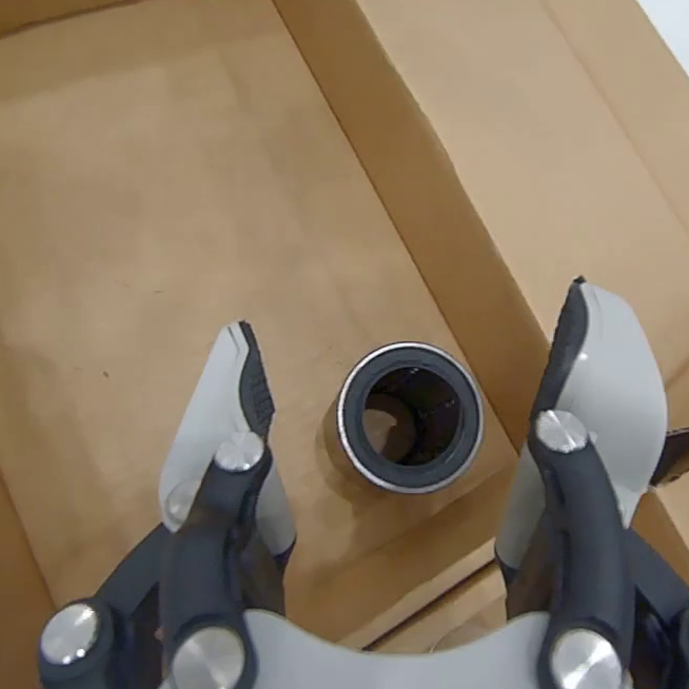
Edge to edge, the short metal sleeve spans 52 millimeters.
